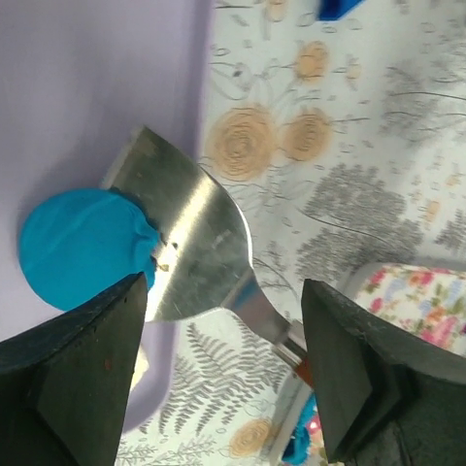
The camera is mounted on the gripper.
<question>To get to the metal-bladed spatula seen at (x=205, y=277), does the lilac tray seen at (x=150, y=392) need to travel up or down in the frame?</question>
<answer>up</answer>
<question>Gripper needs clearance from the lilac tray seen at (x=150, y=392). Right or left?</question>
<answer>right</answer>
